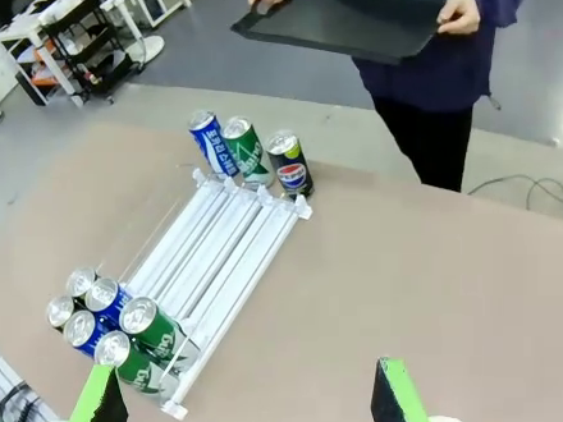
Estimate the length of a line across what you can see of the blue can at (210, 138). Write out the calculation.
True size ~ 13.1 cm
Opposite edges: (196, 113), (233, 176)
Apparent size = sqrt((233 - 196)**2 + (176 - 113)**2) = 73 px
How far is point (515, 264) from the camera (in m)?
0.569
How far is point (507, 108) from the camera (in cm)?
186.4
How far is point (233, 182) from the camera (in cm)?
80.6
